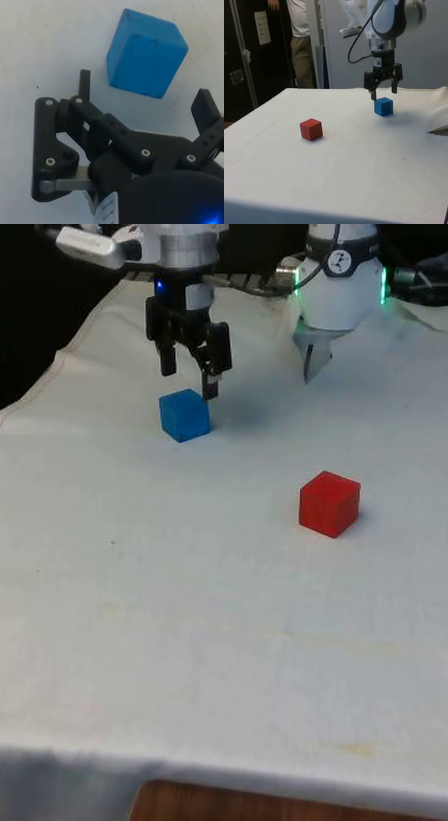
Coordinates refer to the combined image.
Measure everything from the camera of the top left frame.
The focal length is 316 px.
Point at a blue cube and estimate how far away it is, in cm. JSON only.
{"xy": [146, 52], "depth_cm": 24.2}
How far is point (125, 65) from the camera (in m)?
0.249
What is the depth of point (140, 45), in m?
0.238
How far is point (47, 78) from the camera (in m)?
0.311
